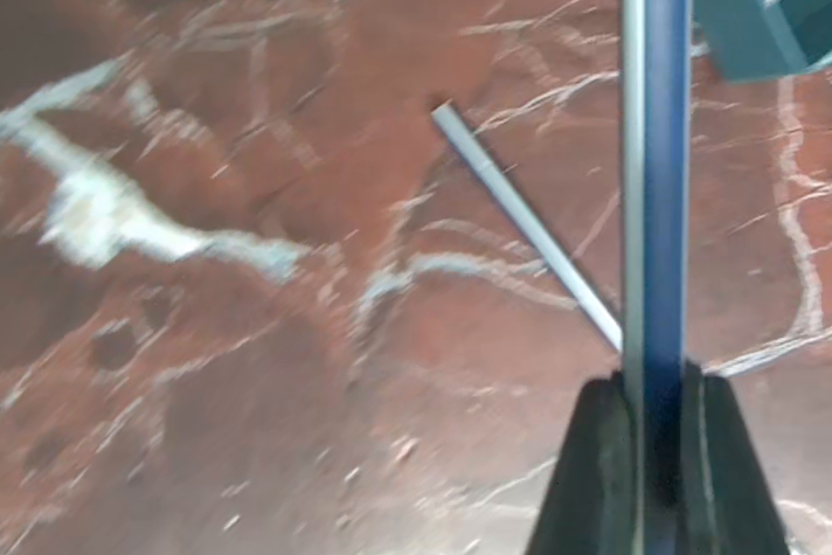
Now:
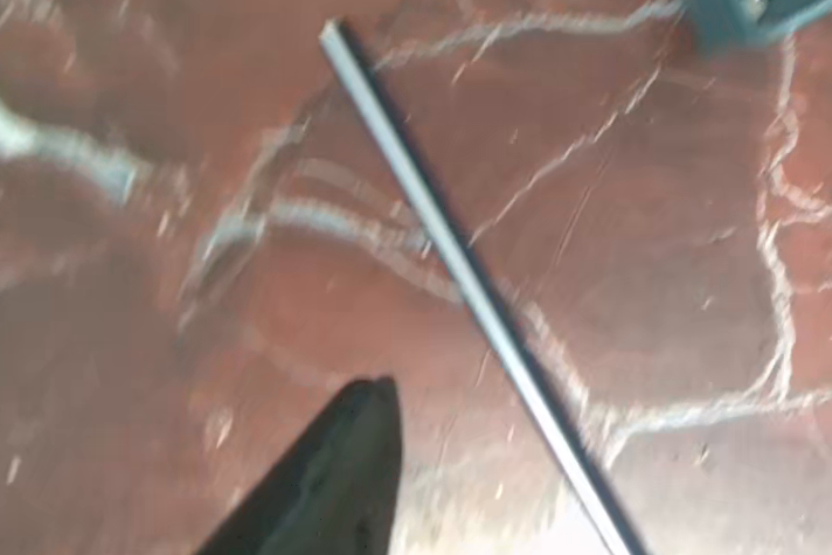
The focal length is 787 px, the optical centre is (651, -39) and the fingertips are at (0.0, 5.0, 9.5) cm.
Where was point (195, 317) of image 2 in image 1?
[364, 362]
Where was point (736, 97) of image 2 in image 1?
[752, 112]
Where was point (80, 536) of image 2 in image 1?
out of view
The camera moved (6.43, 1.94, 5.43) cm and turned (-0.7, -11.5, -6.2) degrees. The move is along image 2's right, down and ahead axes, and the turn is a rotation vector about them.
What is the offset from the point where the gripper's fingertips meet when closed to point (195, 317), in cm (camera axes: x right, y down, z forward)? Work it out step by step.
Same point in image 1: (364, 362)
Lens distortion: small
Corrected for the turn = (364, 362) rotated by (0.7, 11.5, 6.2) degrees = (496, 305)
Parallax in x = 496 − 195 = 301 px
Pixels from centre = 496 − 651 = -155 px
Depth = (focal length × move right − pixels from centre × move ahead) ÷ parallax = (787 × 6.43 − (-155) × 5.43) ÷ 301 = (5060.41 − (-841.65)) ÷ 301 = 5902.06 ÷ 301 = 19.6 cm
Right of the camera ≈ -11.4 cm
Down from the camera ≈ 8.3 cm
From the fingertips = (right, down, depth) − fingertips = (-11.4, 8.3, 19.6) − (0.0, 5.0, 9.5) = (-11.4, 3.3, 10.1) cm
Would the fingertips close on that exact spot? no
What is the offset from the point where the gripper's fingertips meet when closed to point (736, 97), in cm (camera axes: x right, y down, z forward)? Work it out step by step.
Same point in image 1: (752, 112)
Lens distortion: small
Corrected for the turn = (752, 112) rotated by (0.7, 11.5, 6.2) degrees = (901, 128)
Parallax in x = 901 − 736 = 165 px
Pixels from centre = 901 − 651 = 250 px
Depth = (focal length × move right − pixels from centre × move ahead) ÷ parallax = (787 × 6.43 − 250 × 5.43) ÷ 165 = (5060.41 − 1357.5) ÷ 165 = 3702.91 ÷ 165 = 22.4 cm
Right of the camera ≈ 2.4 cm
Down from the camera ≈ 3.6 cm
From the fingertips = (right, down, depth) − fingertips = (2.4, 3.6, 22.4) − (0.0, 5.0, 9.5) = (2.4, -1.4, 12.9) cm
Would the fingertips close on that exact spot? no
